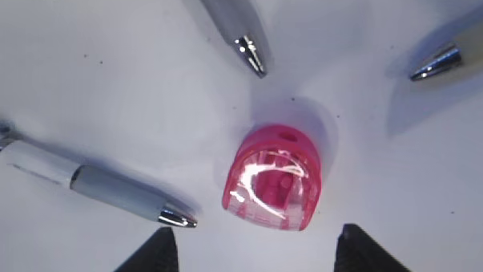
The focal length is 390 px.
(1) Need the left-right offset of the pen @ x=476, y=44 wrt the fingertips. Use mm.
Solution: right: 72 mm
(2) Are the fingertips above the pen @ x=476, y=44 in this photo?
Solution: no
